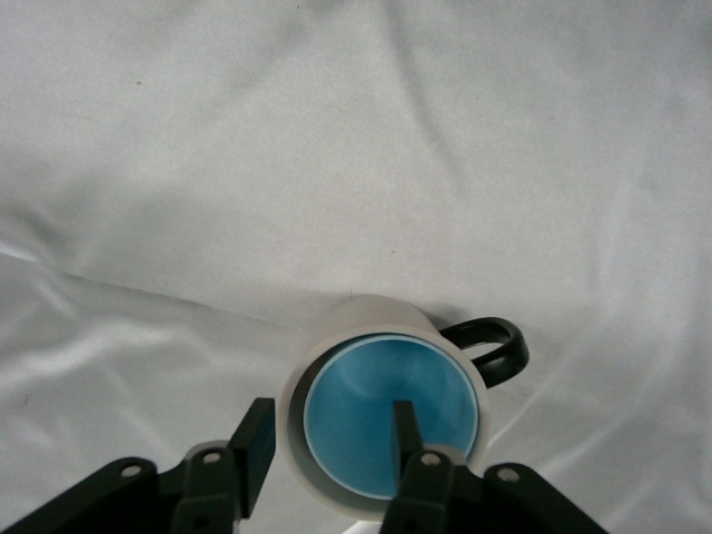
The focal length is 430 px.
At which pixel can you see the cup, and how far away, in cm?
(367, 413), 24.6 cm

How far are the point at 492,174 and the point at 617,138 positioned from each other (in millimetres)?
78

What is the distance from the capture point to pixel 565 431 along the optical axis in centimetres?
28.0

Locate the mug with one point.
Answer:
(367, 314)

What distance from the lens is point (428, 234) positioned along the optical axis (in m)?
0.263

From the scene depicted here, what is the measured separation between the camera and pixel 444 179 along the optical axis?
0.849 ft

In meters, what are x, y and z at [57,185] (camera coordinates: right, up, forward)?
(-0.182, 0.052, 0.257)

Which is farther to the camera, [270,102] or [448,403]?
[270,102]

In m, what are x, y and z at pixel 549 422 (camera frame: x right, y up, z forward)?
(0.123, -0.098, 0.279)

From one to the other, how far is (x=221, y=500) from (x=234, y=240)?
189mm

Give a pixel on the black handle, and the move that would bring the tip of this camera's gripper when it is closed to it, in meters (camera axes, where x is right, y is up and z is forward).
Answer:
(501, 352), offset (0.076, 0.025, 0.037)

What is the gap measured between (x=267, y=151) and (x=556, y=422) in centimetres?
25.0

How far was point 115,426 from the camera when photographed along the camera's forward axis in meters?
0.276

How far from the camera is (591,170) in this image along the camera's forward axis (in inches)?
10.19

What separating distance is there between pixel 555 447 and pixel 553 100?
0.219 meters

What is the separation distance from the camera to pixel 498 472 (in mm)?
109

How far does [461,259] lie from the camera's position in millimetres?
265

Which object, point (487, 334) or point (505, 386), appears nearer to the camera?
point (487, 334)

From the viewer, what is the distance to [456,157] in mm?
257
